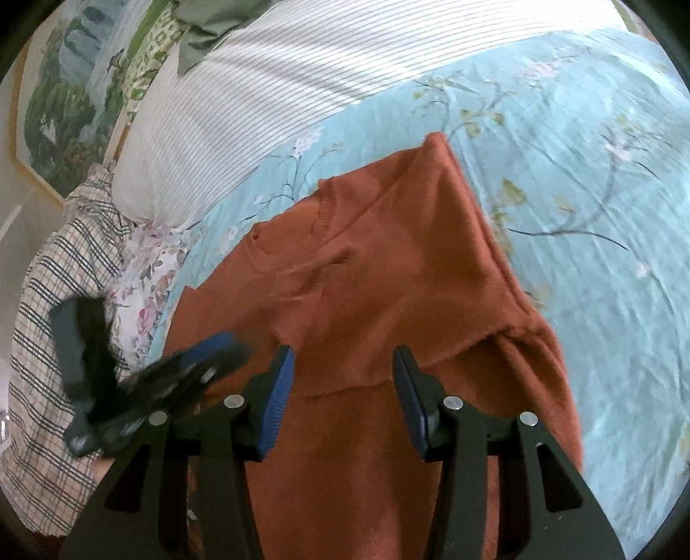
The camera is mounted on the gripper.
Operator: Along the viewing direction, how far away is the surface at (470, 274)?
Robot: 13.8 centimeters
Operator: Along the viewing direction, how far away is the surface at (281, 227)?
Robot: 34.5 centimeters
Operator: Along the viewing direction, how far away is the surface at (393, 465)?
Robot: 11.8 centimeters
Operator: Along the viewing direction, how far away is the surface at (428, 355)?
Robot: 13.0 centimeters
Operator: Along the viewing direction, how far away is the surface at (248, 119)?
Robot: 42.1 centimeters
